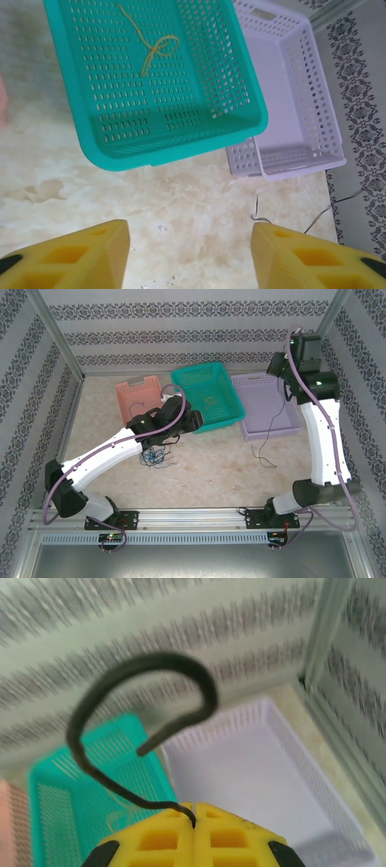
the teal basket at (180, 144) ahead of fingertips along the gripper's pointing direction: 17.5 cm
